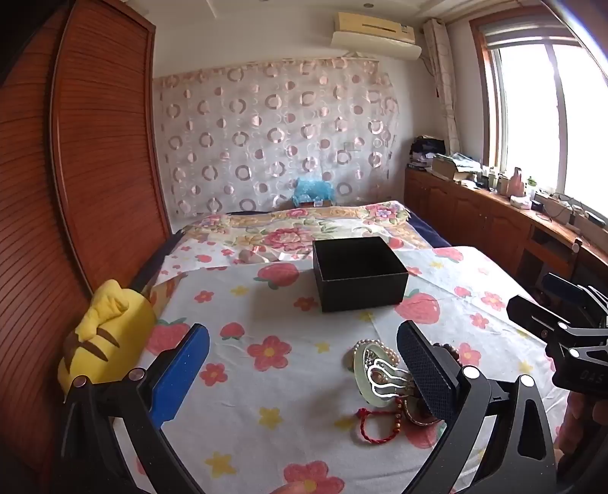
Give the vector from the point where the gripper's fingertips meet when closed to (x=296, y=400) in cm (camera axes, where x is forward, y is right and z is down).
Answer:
(8.4, -0.7, 11.6)

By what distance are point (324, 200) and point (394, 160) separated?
0.873 metres

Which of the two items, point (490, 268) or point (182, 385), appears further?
point (490, 268)

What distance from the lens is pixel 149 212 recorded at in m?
1.035

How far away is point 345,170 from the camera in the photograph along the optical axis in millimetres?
2122

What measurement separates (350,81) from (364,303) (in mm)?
2212

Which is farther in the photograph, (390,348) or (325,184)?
(325,184)

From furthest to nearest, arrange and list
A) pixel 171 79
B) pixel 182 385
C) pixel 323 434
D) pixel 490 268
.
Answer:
pixel 171 79 > pixel 490 268 > pixel 323 434 > pixel 182 385

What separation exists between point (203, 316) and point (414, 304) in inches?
12.96

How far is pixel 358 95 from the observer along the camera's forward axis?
1758 mm

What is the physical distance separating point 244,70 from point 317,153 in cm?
108.6

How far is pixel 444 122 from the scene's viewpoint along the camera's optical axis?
1680mm

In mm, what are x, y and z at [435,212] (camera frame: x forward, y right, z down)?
(1803, 1161, -407)

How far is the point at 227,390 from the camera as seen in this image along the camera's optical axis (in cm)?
22.4

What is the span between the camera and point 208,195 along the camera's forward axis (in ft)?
6.799

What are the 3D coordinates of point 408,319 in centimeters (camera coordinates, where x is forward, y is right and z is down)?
(30.8, 15.2, 8.8)

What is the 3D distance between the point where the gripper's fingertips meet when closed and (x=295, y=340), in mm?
177

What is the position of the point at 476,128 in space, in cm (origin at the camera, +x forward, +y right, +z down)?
(140.7, 154.1, -115.9)

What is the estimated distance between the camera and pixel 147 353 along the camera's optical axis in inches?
10.19

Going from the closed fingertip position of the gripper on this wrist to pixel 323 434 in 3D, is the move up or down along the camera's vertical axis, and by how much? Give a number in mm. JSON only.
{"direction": "down", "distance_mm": 135}

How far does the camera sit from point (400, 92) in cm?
175.9

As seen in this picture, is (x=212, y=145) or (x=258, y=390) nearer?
(x=258, y=390)

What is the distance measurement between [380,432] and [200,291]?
35.9cm

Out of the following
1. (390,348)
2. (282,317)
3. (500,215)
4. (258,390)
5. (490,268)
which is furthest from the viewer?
(500,215)

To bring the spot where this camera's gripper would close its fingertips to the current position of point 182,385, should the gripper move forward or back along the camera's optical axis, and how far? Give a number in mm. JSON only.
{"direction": "back", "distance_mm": 57}

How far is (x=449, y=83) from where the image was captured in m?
1.403

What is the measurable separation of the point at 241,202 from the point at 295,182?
1.790ft
